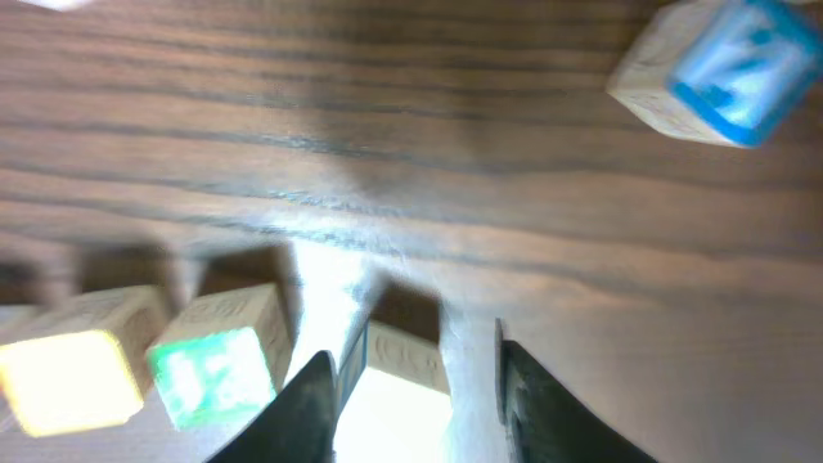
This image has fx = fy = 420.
For alignment with the block at pixel (221,351), would you move the gripper left or right?

left

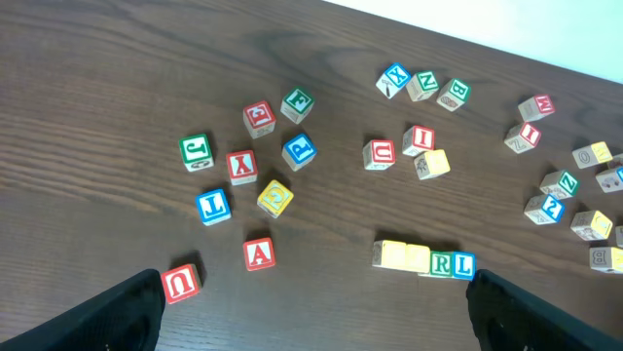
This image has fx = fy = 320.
For alignment with the yellow picture cube at pixel (431,161), would you move the gripper left or right?

right

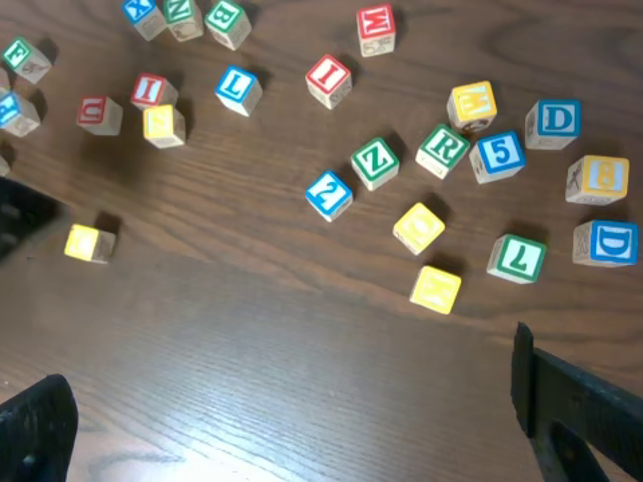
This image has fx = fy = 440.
For alignment with the block at pixel (598,174), would you move the gripper left or right?

right

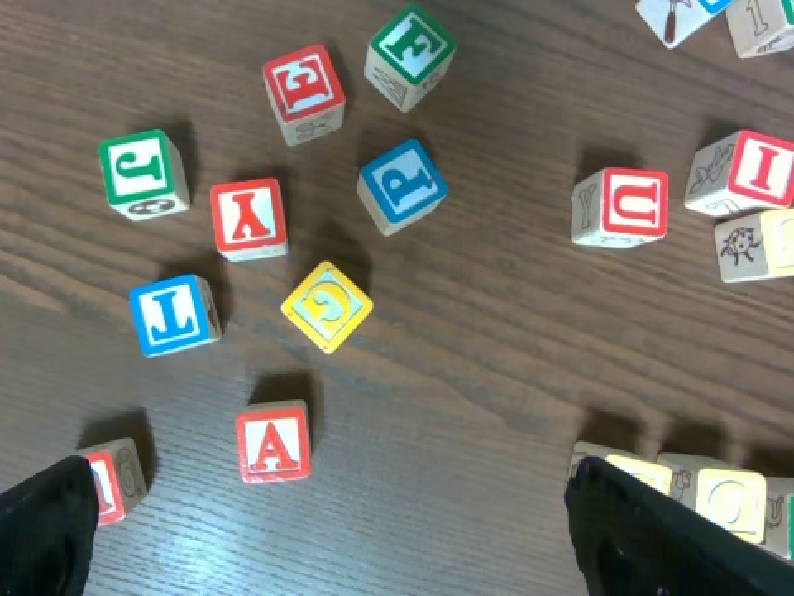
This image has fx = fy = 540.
For alignment with the cube at pixel (402,189), would you move the gripper left or right?

right

